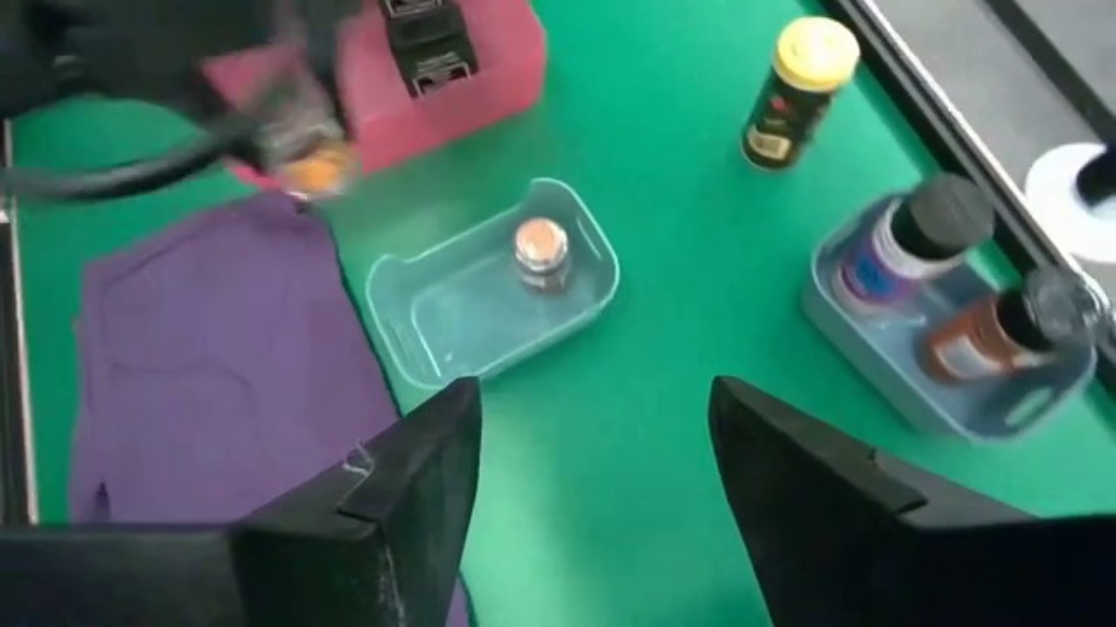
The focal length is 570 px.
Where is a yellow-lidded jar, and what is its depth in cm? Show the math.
Pixel: (815, 49)
Edges: (766, 82), (826, 104)
Apparent span = sqrt((826 - 766)^2 + (104 - 82)^2) = 64 px
Actual span: about 4.2 cm
Distance from the camera = focal length * actual span / apparent span = 570 * 4.2 / 64 = 37.4 cm
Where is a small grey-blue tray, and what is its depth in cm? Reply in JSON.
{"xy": [989, 410], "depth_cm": 36.5}
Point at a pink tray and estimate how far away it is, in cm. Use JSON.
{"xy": [405, 124], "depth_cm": 43.1}
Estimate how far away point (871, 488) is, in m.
0.066
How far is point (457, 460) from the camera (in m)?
0.083
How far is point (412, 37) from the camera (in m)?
0.417
